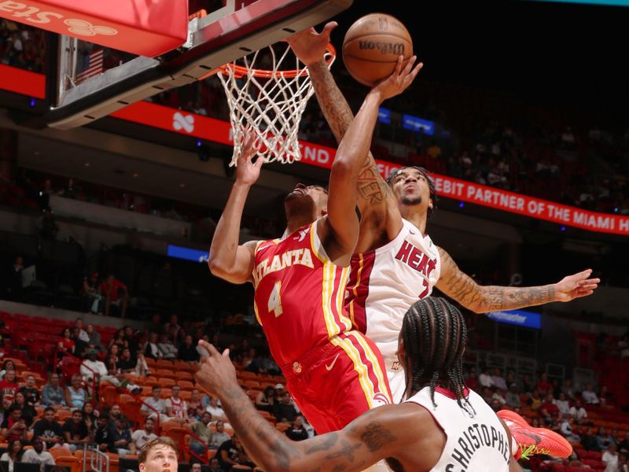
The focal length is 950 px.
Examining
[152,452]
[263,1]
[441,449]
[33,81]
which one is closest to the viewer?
[441,449]

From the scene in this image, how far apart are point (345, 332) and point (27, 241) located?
14513 mm

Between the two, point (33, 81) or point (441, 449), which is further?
point (33, 81)

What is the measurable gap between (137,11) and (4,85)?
13.0 metres

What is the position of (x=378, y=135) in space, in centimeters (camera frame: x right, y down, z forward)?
(151, -236, 2230)

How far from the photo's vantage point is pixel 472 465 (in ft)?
8.37

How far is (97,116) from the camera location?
5.01 metres

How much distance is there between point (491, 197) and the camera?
2097 cm

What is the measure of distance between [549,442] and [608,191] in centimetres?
2003

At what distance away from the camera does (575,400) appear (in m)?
20.1

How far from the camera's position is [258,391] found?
15.0m

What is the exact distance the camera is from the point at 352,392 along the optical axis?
3.98 metres

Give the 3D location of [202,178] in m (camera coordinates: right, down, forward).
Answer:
(-2.43, -1.26, 20.55)

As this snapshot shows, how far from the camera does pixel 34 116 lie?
18.0m

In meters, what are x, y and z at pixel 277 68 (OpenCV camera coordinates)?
(-0.26, -1.16, 6.54)

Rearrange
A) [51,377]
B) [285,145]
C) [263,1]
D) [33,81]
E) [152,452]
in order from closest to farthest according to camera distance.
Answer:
[263,1], [152,452], [285,145], [51,377], [33,81]

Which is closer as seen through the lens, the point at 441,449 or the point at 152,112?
the point at 441,449

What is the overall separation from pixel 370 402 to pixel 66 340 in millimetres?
10860

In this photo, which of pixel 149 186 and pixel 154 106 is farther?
pixel 149 186

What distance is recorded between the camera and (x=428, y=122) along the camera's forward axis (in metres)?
23.8

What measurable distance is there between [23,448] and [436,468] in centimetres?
826

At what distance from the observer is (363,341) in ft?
13.7

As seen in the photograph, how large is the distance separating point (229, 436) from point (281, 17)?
28.0 feet
